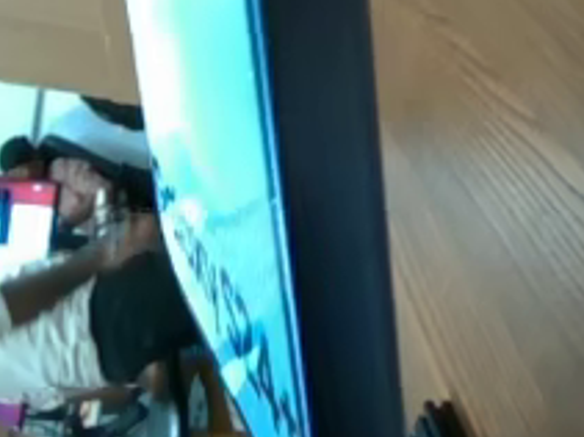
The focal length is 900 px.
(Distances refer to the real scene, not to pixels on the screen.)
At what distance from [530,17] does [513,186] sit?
0.108 meters

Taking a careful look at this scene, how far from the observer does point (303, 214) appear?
6.5 cm

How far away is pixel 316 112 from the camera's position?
2.51 inches

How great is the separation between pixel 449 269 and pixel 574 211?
0.495 feet

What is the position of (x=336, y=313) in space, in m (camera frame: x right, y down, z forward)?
(0.003, 0.007, 0.068)

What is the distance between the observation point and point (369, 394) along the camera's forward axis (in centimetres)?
6.9

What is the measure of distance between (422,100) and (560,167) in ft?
0.671

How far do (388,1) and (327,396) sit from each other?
29.45 inches

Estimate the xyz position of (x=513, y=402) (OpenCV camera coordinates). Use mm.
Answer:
(134, 110, 537)

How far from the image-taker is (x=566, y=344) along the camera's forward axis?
488 millimetres

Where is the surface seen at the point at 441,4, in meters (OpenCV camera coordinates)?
(0.116, -0.165, 0.676)

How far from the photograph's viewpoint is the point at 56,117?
11.551ft

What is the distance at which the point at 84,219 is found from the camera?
2.707 m

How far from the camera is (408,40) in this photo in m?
0.735

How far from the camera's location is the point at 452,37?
0.656 metres

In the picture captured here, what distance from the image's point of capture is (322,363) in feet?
0.225

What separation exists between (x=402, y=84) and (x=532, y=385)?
30.3 cm
